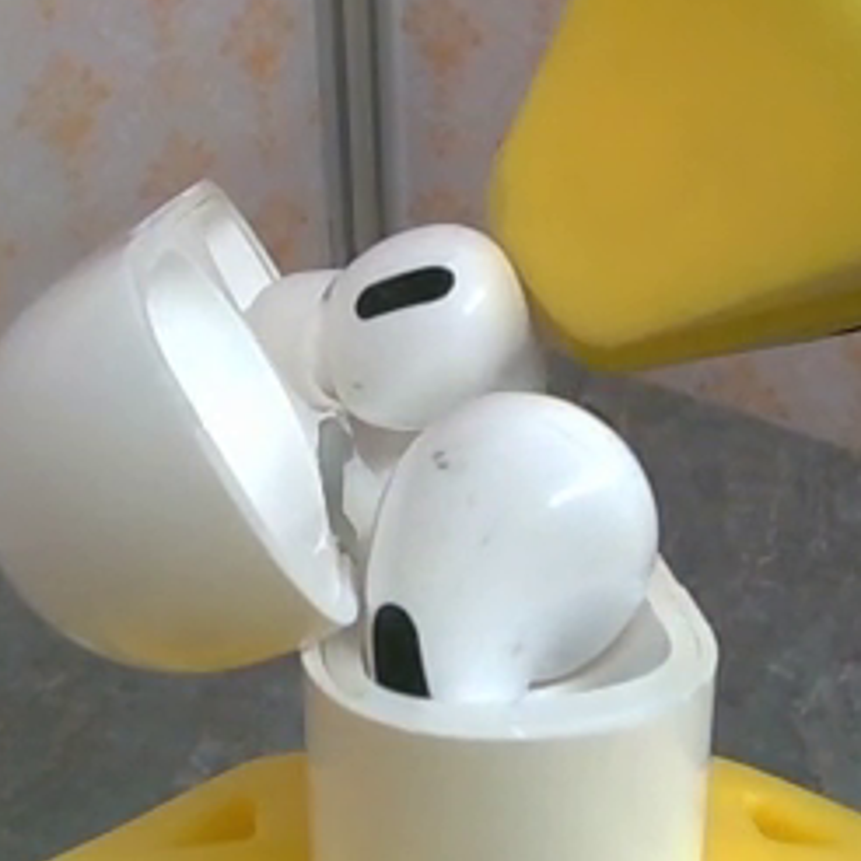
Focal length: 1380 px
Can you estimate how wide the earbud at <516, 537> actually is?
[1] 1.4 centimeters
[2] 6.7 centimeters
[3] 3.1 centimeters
1
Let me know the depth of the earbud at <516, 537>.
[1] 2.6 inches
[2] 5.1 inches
1
